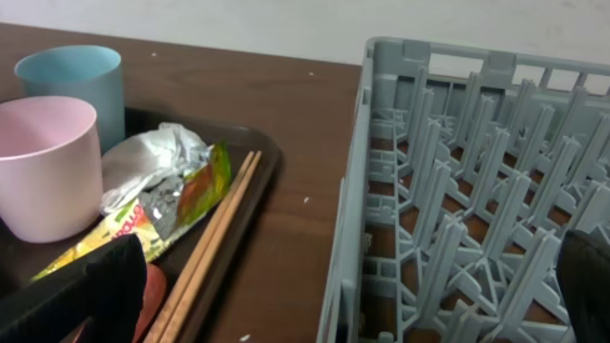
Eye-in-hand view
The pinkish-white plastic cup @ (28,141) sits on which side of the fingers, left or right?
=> left
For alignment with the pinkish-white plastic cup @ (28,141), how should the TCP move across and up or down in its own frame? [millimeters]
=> left 232 mm / down 61 mm
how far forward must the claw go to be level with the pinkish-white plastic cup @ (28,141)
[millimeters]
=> approx. 179 mm
